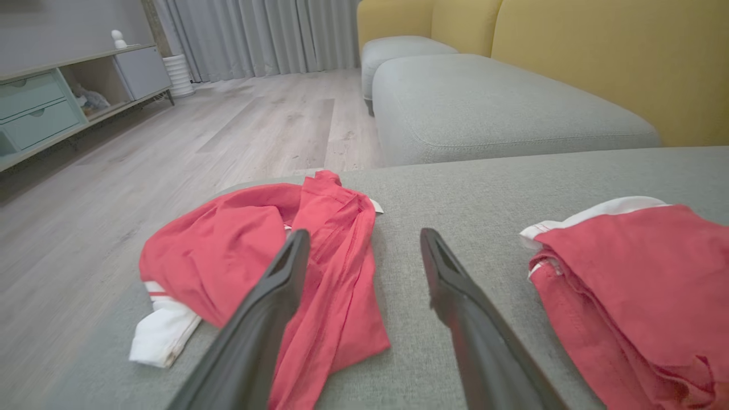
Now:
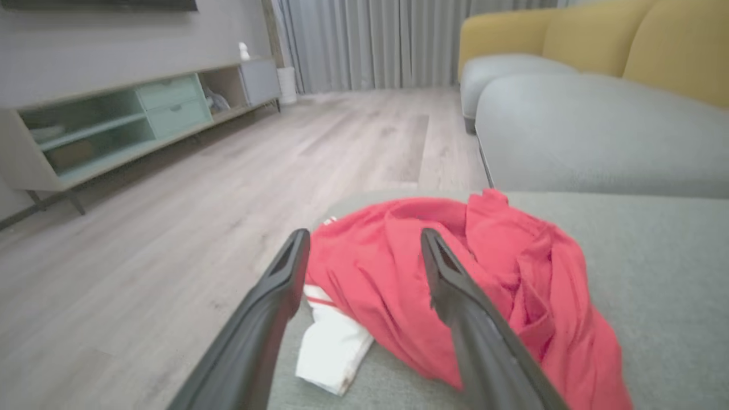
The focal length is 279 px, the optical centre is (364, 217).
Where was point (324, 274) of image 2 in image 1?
[159, 268]
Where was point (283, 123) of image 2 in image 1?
[178, 117]
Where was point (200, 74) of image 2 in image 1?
[64, 69]
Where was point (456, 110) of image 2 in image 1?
[359, 93]
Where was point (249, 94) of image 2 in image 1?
[131, 88]
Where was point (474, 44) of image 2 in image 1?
[370, 28]
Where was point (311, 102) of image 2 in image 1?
[210, 91]
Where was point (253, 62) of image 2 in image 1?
[131, 52]
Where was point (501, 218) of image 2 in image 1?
[325, 195]
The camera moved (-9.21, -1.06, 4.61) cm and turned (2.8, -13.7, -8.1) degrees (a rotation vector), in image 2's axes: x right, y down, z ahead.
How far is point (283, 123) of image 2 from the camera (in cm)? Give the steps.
Same point in image 1: (178, 117)
Lens distortion: small
Corrected for the turn = (178, 117) rotated by (-2.8, 13.7, 8.1) degrees = (277, 124)
Shift in x = 277 - 283 = -6 px, too small to triangulate
Depth ≈ 235.9 cm
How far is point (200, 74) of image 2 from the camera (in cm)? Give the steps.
Same point in image 1: (64, 69)
Lens distortion: too large to triangulate
Depth ≈ 222.6 cm
